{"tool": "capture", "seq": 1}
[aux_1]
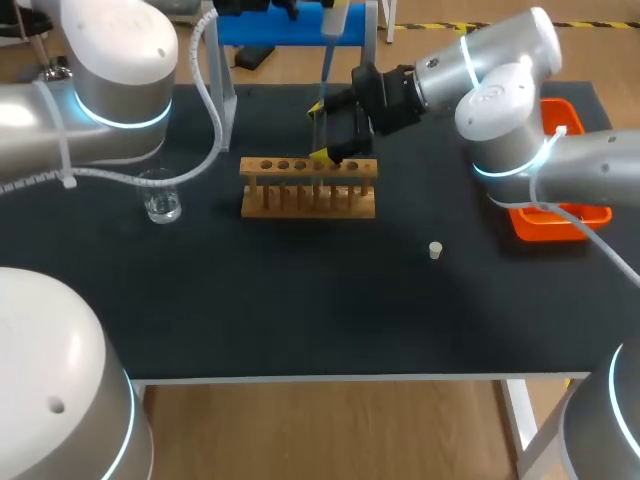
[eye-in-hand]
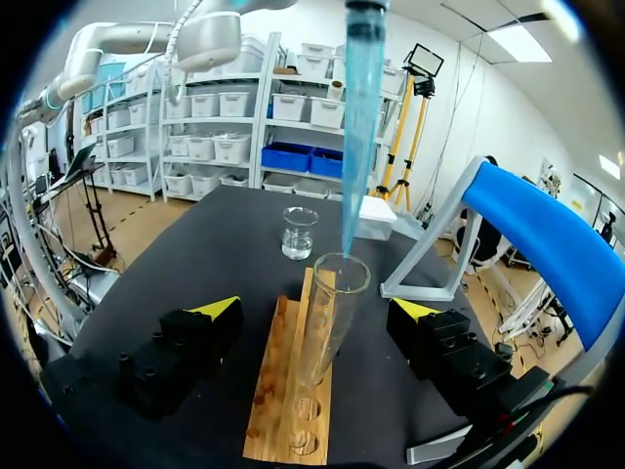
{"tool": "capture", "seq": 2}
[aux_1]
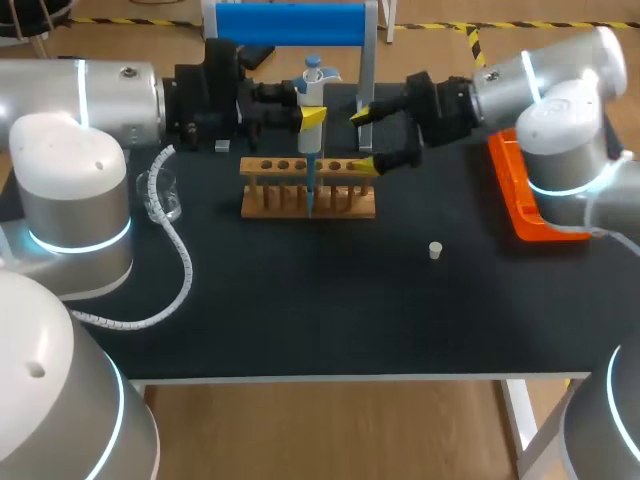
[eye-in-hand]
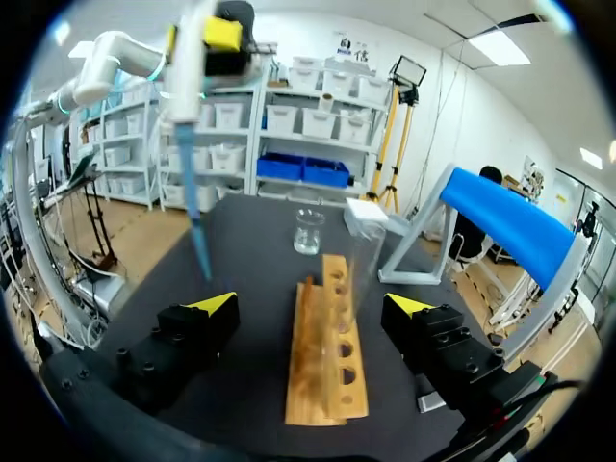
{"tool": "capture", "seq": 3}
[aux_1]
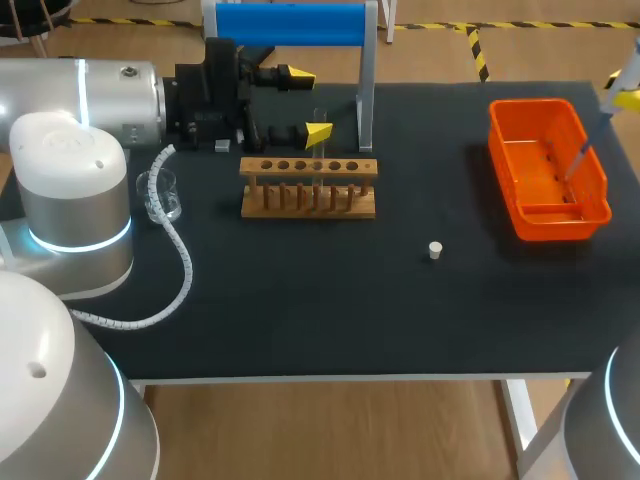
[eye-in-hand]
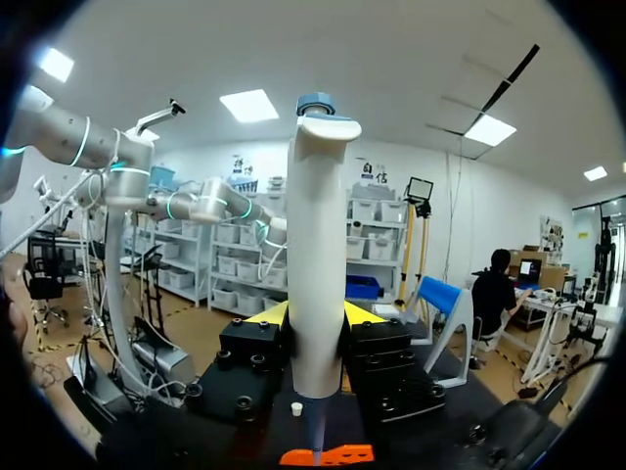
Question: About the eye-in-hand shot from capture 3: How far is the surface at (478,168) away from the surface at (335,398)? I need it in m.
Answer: about 3.66 metres

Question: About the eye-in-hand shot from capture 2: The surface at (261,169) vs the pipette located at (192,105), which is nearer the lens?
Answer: the pipette located at (192,105)

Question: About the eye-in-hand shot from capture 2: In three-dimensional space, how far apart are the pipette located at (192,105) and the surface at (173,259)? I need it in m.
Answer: about 0.36 metres

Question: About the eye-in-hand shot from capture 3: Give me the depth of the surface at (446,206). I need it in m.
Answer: about 2.56 metres

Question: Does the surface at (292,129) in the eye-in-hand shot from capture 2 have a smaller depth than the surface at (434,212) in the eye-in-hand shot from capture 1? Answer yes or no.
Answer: yes

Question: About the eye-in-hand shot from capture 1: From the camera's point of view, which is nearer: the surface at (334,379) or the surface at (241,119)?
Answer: the surface at (334,379)

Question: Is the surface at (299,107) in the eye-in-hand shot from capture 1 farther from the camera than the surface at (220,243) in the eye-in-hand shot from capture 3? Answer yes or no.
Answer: no

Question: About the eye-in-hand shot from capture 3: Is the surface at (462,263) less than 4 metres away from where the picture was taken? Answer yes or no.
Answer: yes

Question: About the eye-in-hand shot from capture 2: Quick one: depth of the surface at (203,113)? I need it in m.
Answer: about 1.57 metres

